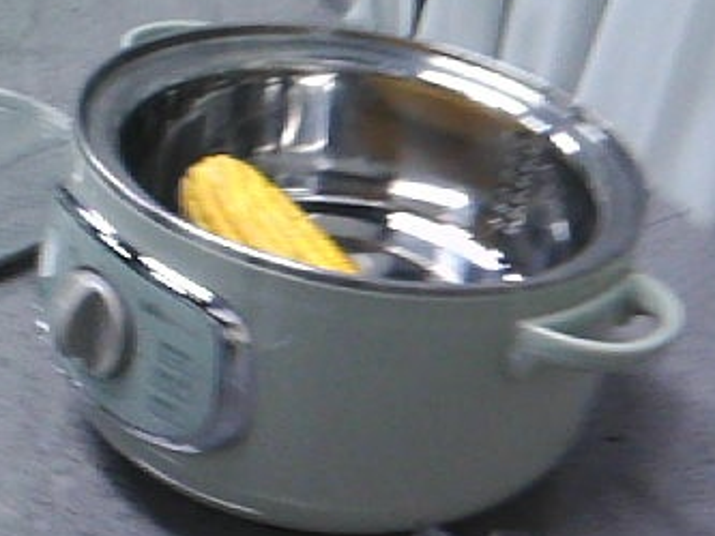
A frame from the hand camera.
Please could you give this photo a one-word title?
Cooking
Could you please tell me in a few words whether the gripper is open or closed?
No gripper is clearly visible.
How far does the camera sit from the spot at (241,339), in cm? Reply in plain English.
35.6 centimetres, roughly.
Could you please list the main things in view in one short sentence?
A slow cooker with a corn cob inside, a partly visible glass lid, and pale draped fabric on a grey surface.
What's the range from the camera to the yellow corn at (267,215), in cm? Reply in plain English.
Roughly 44.5 centimetres.
